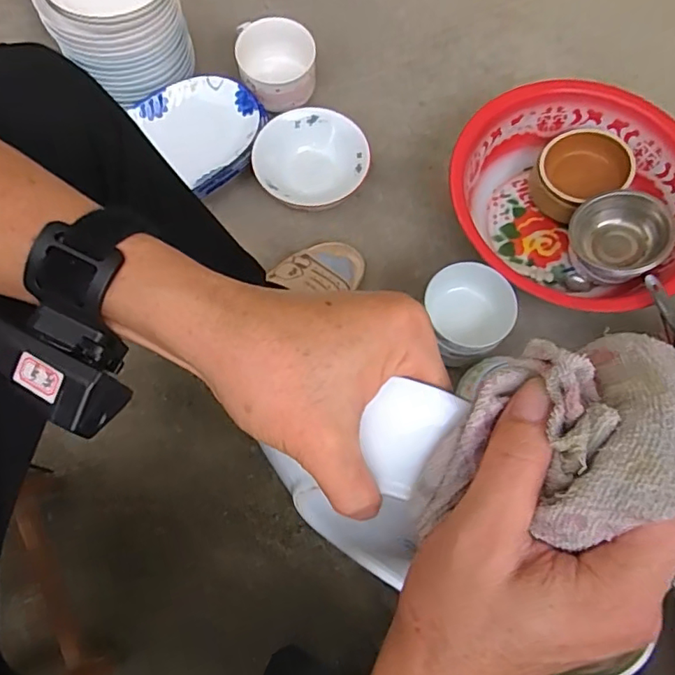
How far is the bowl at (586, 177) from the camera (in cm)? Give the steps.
Opposite edges: (531, 200), (626, 143)
Real size: about 17.3 cm
Apparent size = sqrt((626 - 531)^2 + (200 - 143)^2) = 111 px
Focal length: about 530 px
Depth = focal length * real size / apparent size = 530 * 17.3 / 111 = 82.6 cm
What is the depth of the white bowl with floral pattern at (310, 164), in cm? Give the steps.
Opposite edges: (250, 158), (371, 157)
Real size: about 19.2 cm
Apparent size = sqrt((371 - 250)^2 + (158 - 157)^2) = 121 px
Depth = focal length * real size / apparent size = 530 * 19.2 / 121 = 84.1 cm
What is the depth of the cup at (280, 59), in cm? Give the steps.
Opposite edges: (275, 16), (275, 113)
Real size: about 16.0 cm
Apparent size = 113 - 16 = 97 px
Depth = focal length * real size / apparent size = 530 * 16.0 / 97 = 87.4 cm
